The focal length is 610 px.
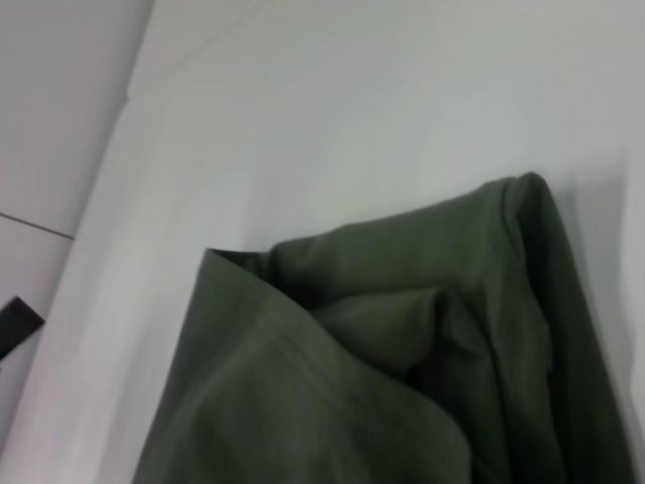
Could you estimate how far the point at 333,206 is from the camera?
354mm

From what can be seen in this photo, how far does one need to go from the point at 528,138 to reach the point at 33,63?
771 millimetres

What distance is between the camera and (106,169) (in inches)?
31.70

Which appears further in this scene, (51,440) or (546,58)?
(51,440)

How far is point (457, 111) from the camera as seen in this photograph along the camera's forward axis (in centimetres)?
29.7

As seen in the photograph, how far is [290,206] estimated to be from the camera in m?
0.393

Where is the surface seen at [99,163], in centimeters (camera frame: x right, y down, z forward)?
(-32.1, -11.5, 86.1)

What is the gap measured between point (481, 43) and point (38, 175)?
0.693 m

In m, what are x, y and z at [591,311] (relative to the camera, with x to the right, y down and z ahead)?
(0.090, 0.022, 0.210)

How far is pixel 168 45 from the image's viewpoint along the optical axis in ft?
2.474

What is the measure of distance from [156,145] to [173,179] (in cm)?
9.7

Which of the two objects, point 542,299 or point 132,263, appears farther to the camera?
point 132,263

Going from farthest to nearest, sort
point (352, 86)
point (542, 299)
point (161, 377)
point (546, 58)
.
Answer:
point (161, 377) > point (352, 86) > point (546, 58) > point (542, 299)

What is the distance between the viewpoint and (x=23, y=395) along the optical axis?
0.761m

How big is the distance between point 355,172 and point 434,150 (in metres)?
0.060

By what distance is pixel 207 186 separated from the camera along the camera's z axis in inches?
20.31

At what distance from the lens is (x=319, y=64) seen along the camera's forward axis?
427 millimetres

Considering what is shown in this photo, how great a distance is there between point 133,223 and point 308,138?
0.307 meters

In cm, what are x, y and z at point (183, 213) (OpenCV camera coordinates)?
(-12.7, -2.9, 53.6)

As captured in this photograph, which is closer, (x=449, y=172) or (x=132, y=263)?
(x=449, y=172)

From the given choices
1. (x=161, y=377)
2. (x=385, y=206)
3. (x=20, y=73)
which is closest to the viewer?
(x=385, y=206)

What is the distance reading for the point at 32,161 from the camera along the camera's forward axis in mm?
817
